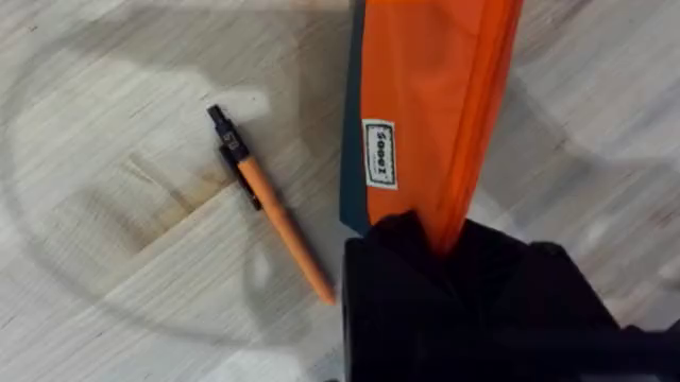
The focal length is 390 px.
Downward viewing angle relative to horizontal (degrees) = 70
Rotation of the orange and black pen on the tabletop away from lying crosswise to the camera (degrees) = 63
